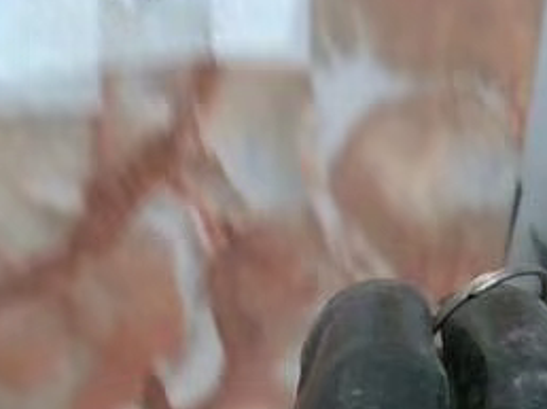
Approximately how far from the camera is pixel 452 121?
1.120 ft

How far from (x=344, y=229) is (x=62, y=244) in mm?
110

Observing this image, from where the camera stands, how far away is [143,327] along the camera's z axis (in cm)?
28.7

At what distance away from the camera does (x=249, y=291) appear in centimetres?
30.8

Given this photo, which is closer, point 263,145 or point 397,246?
point 263,145

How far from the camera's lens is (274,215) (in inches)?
12.01

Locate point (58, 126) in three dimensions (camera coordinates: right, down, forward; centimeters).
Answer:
(-6.1, -2.2, 25.2)

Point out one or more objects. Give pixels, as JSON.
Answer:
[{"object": "metal key ring", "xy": [490, 285]}]

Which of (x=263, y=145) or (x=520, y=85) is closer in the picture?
(x=263, y=145)

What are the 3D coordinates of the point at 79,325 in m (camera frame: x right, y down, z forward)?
(-0.061, 0.038, 0.274)

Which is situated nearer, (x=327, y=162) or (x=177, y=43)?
(x=177, y=43)

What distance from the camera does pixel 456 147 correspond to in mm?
348

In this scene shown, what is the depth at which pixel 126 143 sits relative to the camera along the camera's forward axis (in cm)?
26.5

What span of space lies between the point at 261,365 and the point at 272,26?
0.126m

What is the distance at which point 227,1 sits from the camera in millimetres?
270

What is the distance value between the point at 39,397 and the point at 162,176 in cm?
8.0

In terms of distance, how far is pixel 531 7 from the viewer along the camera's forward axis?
34.6 centimetres

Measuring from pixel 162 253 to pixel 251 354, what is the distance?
6.0 centimetres
